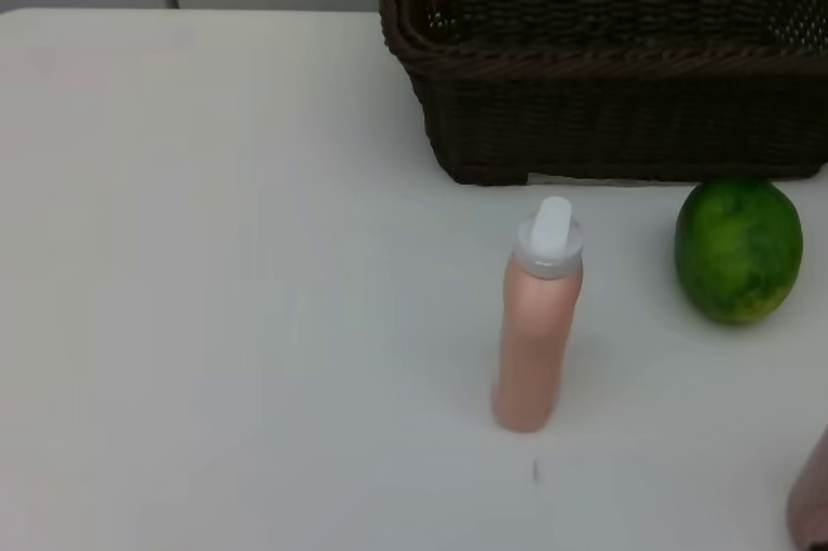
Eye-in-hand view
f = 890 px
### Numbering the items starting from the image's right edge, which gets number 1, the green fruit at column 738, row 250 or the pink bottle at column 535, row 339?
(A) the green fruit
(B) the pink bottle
A

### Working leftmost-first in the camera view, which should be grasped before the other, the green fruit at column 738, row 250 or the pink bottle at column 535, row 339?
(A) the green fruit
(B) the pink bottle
B

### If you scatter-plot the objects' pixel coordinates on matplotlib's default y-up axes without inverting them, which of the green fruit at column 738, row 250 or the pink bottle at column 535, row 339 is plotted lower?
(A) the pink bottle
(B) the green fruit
B

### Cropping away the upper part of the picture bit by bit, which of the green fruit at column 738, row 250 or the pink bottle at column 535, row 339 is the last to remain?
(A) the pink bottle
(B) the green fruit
A

